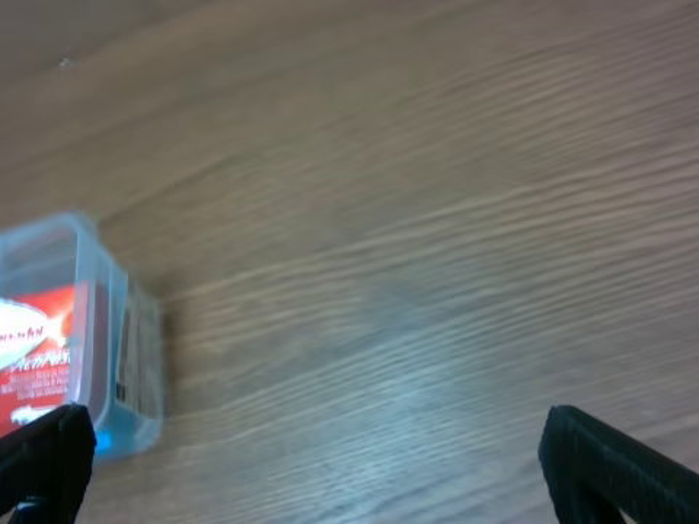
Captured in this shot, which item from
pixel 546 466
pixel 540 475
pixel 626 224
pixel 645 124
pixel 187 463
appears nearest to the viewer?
pixel 546 466

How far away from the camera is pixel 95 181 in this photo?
0.421m

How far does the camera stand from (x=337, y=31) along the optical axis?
459 mm

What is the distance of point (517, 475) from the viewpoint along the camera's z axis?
0.830 ft

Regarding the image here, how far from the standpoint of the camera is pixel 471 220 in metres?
0.331

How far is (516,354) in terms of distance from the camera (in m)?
0.283

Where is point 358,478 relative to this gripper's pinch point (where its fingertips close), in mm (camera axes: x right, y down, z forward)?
(13, 86, 170)

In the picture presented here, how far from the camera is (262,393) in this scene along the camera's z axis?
0.973 feet

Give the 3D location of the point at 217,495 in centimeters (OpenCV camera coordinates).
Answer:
(-7.8, 13.7, 27.2)

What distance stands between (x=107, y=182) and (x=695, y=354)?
1.482 ft

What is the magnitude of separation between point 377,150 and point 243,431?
0.229 meters

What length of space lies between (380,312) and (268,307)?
0.078m

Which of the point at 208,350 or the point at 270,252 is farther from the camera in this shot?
the point at 270,252

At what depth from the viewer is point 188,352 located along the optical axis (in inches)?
12.56

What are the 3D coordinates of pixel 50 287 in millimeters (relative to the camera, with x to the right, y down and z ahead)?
(-209, 18, 312)

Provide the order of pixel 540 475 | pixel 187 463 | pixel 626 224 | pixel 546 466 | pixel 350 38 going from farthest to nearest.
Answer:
pixel 350 38
pixel 626 224
pixel 187 463
pixel 540 475
pixel 546 466

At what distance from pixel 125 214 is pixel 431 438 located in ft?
0.996

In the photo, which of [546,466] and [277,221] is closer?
[546,466]

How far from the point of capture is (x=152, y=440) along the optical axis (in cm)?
28.7

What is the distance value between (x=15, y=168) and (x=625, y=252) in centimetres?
54.0

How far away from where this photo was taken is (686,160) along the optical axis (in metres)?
0.324

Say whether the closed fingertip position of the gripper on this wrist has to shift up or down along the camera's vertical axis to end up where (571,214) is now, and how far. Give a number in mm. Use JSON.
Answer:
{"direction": "up", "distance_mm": 65}

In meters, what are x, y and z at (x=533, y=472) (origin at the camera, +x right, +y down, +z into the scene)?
(0.095, 0.109, 0.252)

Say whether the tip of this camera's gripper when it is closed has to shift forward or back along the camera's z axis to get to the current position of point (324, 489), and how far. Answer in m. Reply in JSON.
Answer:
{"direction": "forward", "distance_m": 0.170}

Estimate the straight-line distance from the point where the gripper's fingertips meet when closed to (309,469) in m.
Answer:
0.196

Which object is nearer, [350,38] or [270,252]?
[270,252]

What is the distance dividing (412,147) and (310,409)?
0.210m
